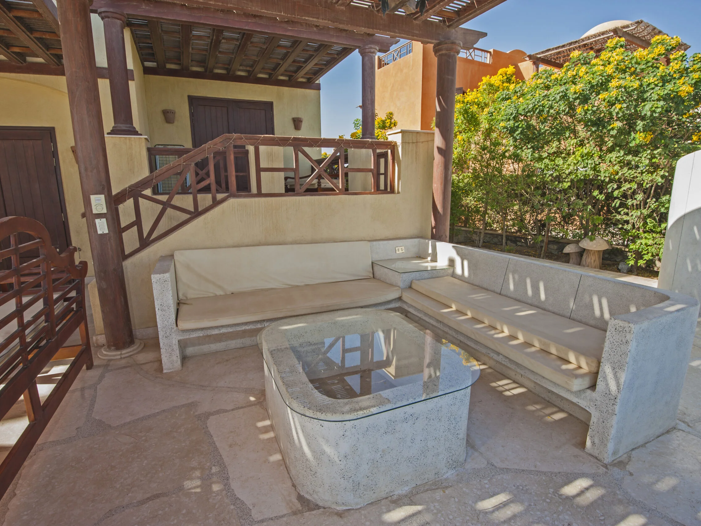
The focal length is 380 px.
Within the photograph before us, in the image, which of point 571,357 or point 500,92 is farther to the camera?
point 500,92

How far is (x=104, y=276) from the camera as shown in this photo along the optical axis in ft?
11.4

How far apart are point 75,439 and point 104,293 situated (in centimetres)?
148

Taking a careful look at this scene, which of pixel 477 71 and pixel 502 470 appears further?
pixel 477 71

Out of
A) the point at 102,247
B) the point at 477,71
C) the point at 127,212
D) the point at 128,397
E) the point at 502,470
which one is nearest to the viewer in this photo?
the point at 502,470

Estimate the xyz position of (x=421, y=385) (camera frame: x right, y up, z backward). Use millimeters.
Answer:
(373, -646, -2034)

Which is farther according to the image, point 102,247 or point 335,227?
point 335,227

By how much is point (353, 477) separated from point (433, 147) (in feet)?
14.9

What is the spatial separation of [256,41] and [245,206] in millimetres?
3748

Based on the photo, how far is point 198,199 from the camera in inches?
168

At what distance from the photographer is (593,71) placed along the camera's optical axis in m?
5.58

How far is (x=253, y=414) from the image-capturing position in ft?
8.75

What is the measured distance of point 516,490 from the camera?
199 cm

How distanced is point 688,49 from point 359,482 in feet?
23.3

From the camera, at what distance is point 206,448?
2.33 m

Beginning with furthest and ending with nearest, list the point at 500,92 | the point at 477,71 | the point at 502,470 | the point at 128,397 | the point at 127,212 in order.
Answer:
the point at 477,71
the point at 500,92
the point at 127,212
the point at 128,397
the point at 502,470

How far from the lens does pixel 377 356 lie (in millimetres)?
2591

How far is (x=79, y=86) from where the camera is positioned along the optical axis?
10.3 feet

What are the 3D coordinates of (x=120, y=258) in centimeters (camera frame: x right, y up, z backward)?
(-213, 4, -355)

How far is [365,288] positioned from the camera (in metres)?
4.05

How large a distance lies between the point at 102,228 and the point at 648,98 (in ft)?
22.0

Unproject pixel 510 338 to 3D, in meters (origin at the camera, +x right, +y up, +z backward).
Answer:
(1.14, -0.53, -2.75)

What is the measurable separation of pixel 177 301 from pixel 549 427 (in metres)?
3.26
